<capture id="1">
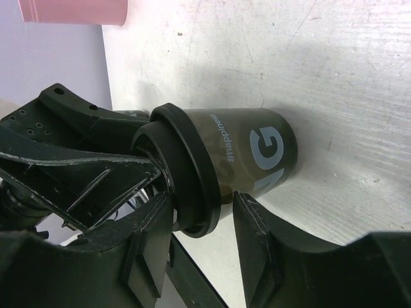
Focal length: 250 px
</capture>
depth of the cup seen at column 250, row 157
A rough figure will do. 158 millimeters
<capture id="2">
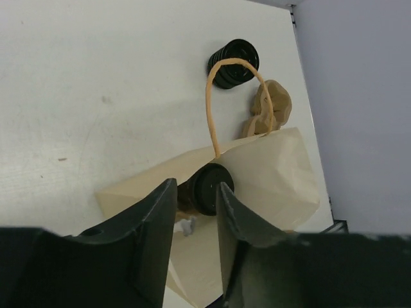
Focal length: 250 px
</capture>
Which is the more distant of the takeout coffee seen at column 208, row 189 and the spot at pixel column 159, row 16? the spot at pixel column 159, row 16
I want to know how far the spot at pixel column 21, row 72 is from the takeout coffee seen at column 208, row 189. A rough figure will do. 351 millimeters
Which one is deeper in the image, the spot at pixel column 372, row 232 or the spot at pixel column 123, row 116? the spot at pixel column 372, row 232
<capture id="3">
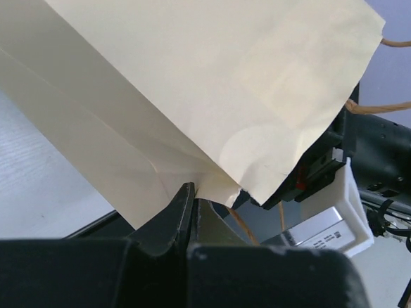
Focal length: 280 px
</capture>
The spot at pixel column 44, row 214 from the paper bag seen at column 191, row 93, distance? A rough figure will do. 294 millimeters
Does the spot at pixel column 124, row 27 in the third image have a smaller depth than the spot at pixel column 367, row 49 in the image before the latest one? yes
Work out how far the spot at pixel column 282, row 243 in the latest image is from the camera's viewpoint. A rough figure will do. 154 millimeters
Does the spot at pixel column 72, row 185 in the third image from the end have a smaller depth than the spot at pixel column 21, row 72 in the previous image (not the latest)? yes
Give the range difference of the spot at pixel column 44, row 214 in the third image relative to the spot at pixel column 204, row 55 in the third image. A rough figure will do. 197 millimeters
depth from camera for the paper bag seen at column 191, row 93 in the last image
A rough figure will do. 130 millimeters
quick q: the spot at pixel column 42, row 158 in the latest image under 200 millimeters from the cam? no
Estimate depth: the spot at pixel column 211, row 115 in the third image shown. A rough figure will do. 130 millimeters
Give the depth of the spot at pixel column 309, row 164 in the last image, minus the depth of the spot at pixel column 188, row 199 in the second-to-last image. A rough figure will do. -232 millimeters
